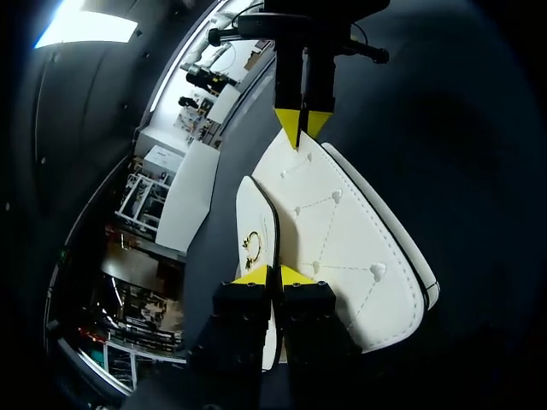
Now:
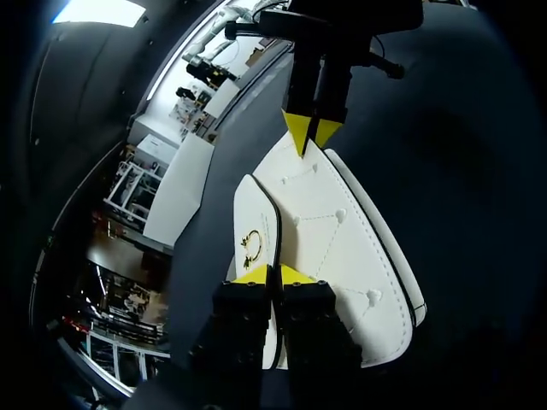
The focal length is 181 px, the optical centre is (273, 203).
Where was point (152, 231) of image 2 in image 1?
[164, 239]
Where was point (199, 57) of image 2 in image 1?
[197, 66]
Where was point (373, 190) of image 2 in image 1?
[373, 179]
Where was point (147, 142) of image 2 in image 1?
[154, 153]
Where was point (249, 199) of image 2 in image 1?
[248, 201]
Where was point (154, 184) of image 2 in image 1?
[164, 193]
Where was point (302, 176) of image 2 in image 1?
[298, 167]
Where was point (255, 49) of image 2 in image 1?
[253, 53]
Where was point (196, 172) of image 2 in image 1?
[203, 178]
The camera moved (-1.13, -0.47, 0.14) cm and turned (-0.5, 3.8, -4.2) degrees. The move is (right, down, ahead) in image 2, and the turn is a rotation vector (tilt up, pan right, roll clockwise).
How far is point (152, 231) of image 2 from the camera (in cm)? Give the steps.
Match in image 1: (164, 239)
Lens distortion: too large to triangulate
Depth by eye ≈ 58.7 cm
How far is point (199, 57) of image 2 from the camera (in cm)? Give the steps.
Match in image 1: (197, 66)
Lens distortion: too large to triangulate
Depth by eye ≈ 114.2 cm
